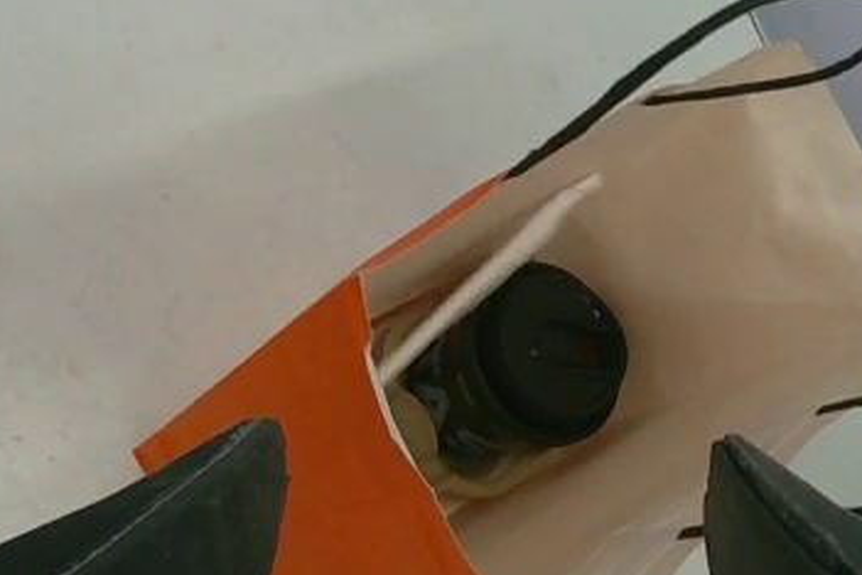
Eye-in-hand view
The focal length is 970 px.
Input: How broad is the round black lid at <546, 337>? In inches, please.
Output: 3.2 inches
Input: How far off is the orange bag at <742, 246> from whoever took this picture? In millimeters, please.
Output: 403 millimeters
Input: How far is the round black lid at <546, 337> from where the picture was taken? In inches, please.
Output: 17.7 inches
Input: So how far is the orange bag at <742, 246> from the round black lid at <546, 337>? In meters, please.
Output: 0.100 meters
